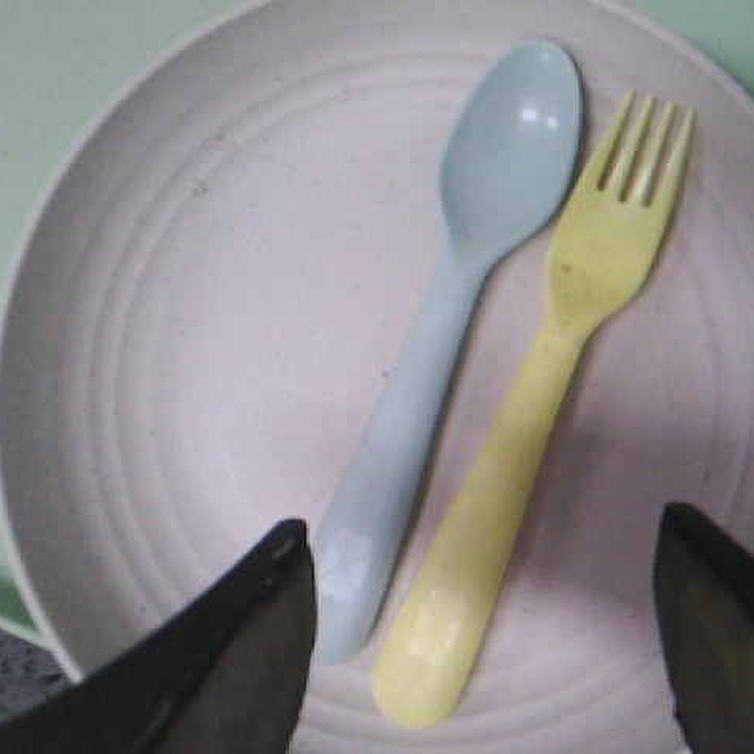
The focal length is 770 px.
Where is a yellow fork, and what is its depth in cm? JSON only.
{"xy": [619, 208], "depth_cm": 18.7}
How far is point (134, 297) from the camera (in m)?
0.195
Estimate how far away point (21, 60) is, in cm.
21.8
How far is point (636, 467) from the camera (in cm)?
19.1
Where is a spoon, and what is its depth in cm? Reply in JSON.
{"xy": [508, 164], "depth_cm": 19.1}
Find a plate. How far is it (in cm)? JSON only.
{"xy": [228, 258], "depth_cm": 20.2}
